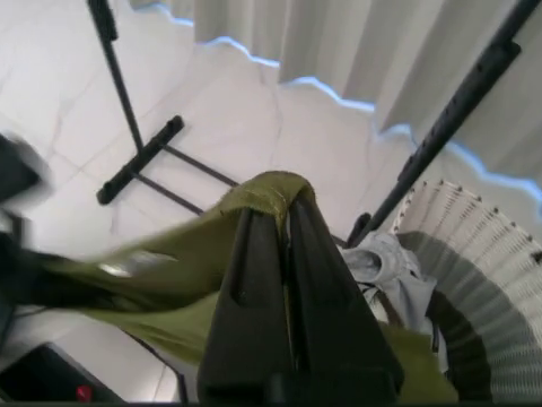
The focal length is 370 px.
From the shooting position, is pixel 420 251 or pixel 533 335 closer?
pixel 533 335

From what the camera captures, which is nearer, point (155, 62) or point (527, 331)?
point (527, 331)

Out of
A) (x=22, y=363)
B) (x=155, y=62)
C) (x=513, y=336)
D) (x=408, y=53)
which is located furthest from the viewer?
(x=155, y=62)

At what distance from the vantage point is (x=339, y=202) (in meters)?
1.200

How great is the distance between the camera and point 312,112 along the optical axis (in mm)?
1391

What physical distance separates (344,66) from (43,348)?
1225mm

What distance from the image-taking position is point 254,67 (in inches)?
58.72

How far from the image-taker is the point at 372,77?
1.310m

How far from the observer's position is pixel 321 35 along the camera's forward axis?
50.97 inches

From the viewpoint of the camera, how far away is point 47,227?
1042 millimetres

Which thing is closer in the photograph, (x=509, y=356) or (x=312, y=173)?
(x=509, y=356)

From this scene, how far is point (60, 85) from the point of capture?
1340mm

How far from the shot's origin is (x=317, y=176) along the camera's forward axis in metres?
1.239

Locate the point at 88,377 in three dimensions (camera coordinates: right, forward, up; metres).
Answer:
(-0.335, 0.644, -0.319)

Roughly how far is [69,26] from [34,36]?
0.150 metres

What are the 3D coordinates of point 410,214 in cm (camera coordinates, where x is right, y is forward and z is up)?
(27.4, 74.5, -2.1)

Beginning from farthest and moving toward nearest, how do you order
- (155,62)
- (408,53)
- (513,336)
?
(155,62)
(408,53)
(513,336)

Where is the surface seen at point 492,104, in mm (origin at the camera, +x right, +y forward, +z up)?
(660, 1133, 295)

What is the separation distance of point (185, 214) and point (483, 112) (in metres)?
0.971

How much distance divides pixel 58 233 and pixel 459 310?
1.082 m

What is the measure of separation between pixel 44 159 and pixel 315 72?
3.360ft

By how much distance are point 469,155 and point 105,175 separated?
1241mm

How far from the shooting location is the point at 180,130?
128.5 cm
